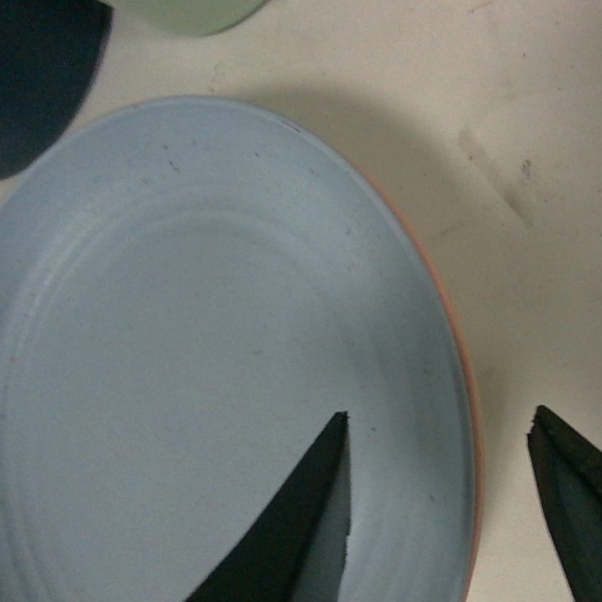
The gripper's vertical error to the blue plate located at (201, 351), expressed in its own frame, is 39 mm down.
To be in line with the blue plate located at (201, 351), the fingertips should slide 74 mm left.
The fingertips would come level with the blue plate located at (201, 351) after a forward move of 79 mm.
